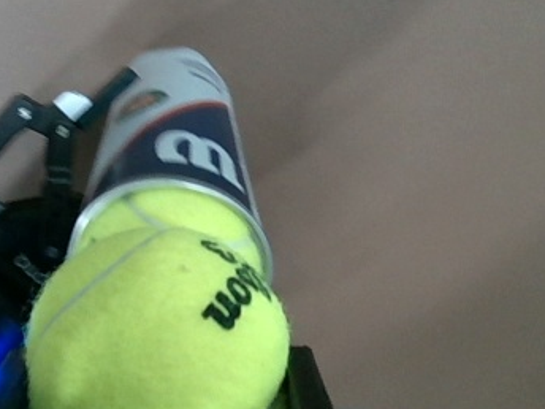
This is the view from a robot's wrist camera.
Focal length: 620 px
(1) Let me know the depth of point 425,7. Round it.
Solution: Roughly 40 cm from the viewpoint.
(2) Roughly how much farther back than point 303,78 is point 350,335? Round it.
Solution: Close to 12 cm.
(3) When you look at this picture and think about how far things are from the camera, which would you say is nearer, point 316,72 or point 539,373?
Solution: Going with point 316,72.
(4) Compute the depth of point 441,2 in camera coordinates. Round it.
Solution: Maybe 40 cm.
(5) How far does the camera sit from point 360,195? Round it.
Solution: It's roughly 46 cm from the lens.
